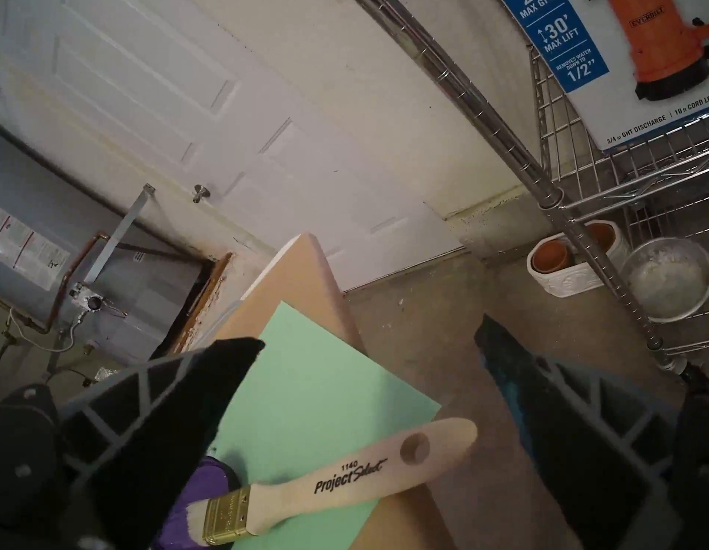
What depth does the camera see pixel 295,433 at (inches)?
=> 8.0 inches
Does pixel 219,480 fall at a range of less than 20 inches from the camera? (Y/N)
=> Y
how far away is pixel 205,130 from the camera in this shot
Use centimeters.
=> 119.1 centimeters
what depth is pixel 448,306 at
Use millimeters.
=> 1283 millimeters
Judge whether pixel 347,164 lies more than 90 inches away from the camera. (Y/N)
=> N
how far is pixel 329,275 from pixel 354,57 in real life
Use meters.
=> 0.709 meters
